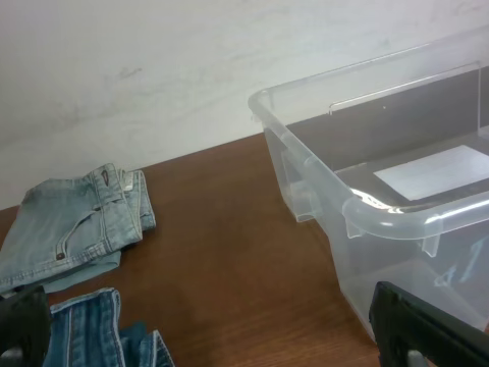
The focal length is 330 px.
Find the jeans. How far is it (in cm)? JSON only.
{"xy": [86, 215], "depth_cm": 47.1}
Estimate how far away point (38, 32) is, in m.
0.51
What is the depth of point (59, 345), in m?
0.24
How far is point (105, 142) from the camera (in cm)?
60.6
